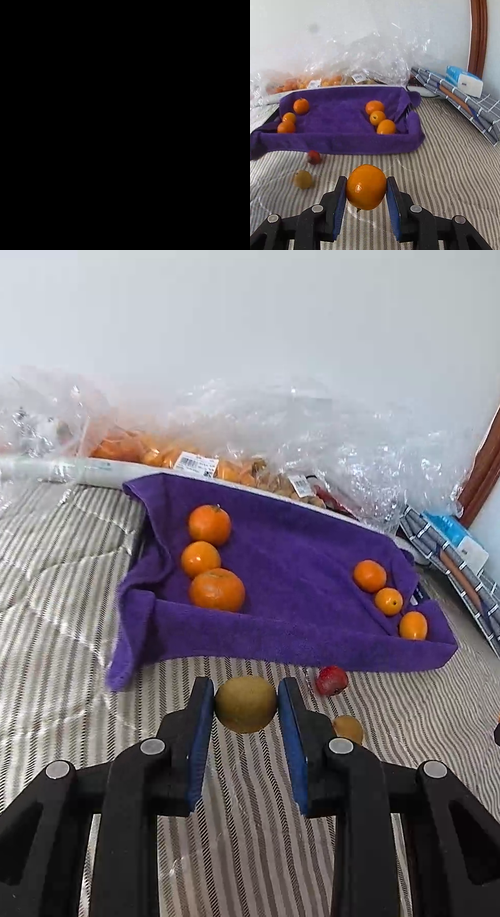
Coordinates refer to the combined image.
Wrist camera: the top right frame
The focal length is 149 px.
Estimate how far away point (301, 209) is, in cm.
17.7
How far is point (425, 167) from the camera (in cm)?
22.1
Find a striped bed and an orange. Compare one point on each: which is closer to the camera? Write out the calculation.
Striped bed: pixel (472, 183), depth ≈ 18.8 cm
Orange: pixel (365, 186), depth ≈ 10.1 cm
Compare the depths: 10.1 < 18.8
Closer to the camera: orange
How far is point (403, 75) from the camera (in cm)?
37.2
